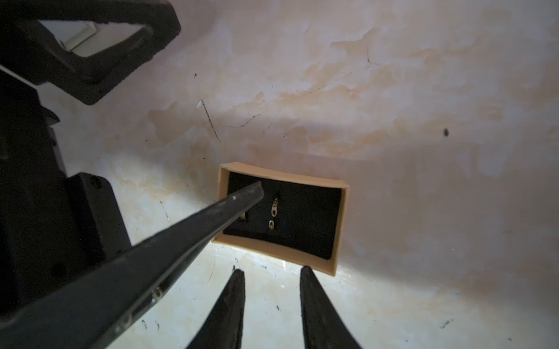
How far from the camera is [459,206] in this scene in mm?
116

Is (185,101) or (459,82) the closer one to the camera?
(459,82)

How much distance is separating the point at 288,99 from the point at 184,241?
0.353 feet

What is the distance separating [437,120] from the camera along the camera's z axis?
0.385ft

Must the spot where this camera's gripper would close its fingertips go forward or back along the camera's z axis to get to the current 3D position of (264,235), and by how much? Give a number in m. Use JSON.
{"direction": "forward", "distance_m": 0.035}

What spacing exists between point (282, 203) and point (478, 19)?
0.494ft

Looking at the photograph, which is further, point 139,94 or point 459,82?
point 139,94

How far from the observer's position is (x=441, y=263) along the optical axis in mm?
119

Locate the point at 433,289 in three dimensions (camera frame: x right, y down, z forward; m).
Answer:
(0.100, 0.071, 0.121)

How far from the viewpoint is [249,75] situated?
5.65 inches

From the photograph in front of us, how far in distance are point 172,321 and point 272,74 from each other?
8.09 inches

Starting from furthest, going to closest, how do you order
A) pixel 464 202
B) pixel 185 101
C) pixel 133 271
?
pixel 185 101, pixel 464 202, pixel 133 271

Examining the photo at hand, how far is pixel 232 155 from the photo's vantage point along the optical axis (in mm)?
149

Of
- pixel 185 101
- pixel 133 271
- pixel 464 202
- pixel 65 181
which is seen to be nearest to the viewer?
pixel 133 271

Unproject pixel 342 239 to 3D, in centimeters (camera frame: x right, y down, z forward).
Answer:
(4.8, 4.5, 13.2)

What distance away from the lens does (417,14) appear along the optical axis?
0.386 feet

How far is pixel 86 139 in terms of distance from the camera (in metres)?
0.182

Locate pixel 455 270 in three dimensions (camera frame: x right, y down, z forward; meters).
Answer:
(0.110, 0.058, 0.118)

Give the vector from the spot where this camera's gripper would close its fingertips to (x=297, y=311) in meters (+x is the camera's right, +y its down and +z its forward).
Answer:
(0.017, 0.047, 0.046)

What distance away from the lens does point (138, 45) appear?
108 mm

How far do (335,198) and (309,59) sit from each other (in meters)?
0.089

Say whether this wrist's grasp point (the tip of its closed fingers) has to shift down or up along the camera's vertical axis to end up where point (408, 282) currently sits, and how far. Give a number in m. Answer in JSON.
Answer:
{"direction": "down", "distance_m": 0.018}

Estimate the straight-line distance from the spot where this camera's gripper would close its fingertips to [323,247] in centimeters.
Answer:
4.1

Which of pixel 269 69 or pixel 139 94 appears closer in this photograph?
pixel 269 69

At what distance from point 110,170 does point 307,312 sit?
0.195m

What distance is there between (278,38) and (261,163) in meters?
0.083

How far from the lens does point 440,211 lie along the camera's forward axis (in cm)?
11.9
